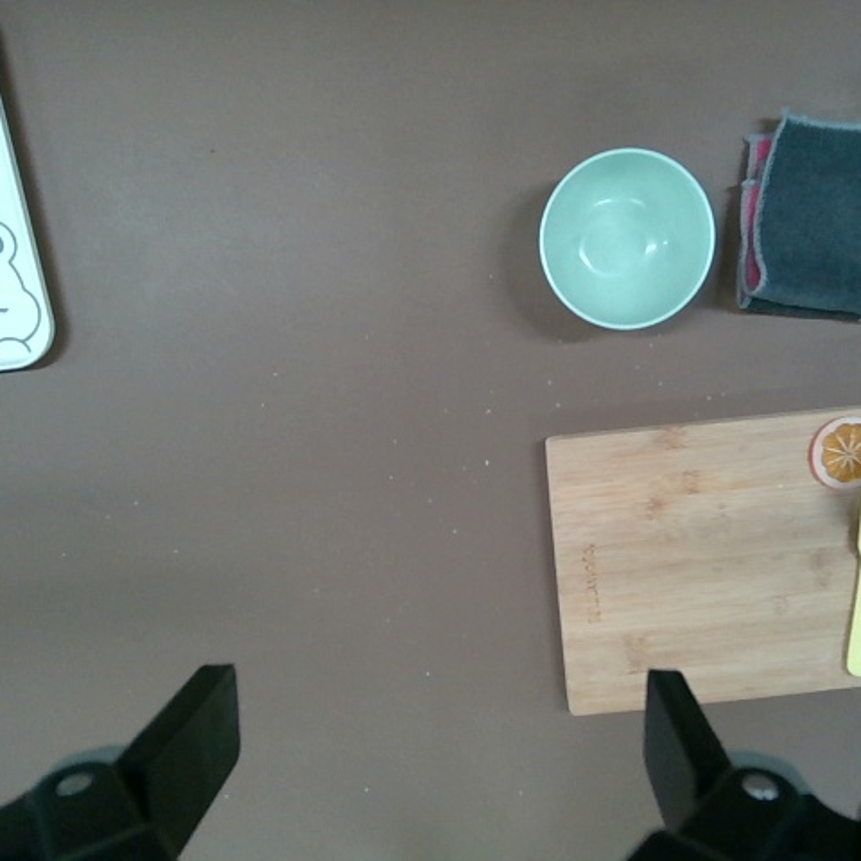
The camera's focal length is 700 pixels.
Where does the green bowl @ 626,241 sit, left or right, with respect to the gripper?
right

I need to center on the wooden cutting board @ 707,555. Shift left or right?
right

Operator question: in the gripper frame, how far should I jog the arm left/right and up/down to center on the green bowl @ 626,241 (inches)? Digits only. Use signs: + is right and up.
4.4, 6.3

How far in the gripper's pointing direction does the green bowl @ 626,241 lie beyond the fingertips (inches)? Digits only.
14.2

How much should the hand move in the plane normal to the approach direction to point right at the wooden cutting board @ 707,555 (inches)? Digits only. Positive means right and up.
7.2, -3.2

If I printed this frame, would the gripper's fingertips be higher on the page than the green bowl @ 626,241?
no

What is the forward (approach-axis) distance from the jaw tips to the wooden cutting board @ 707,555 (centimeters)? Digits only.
37.8

